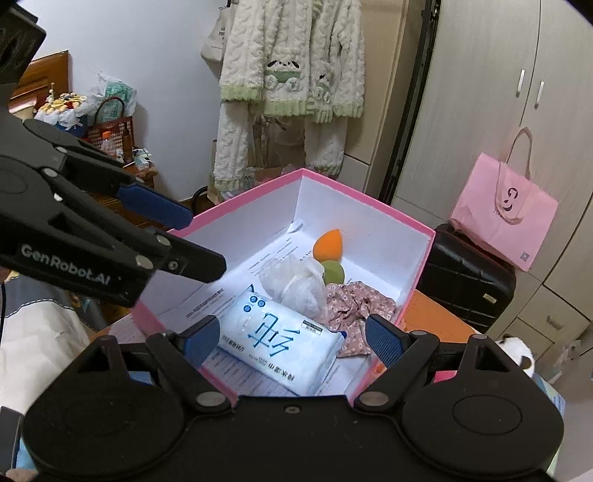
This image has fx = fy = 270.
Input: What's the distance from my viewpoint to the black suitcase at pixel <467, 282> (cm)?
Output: From the lens, the black suitcase at pixel <467, 282> is about 72.3 cm away.
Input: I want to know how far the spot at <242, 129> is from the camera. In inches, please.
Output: The spot at <242, 129> sits 33.7 in from the camera.
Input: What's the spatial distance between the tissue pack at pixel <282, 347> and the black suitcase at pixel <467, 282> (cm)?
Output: distance from the tissue pack at pixel <282, 347> to the black suitcase at pixel <467, 282> is roughly 71.7 cm
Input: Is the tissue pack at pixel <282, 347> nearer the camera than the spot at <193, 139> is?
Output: yes
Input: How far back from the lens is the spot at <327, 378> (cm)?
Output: Relative to the camera, the spot at <327, 378> sits at a depth of 26.4 cm.
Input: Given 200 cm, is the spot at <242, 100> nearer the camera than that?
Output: yes
